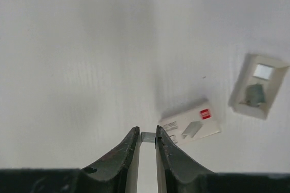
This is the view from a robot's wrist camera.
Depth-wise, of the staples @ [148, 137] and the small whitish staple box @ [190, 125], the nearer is the staples.
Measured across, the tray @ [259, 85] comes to 38 millimeters.
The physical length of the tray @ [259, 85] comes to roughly 57 millimeters.
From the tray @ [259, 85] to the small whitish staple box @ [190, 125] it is 74 millimeters.
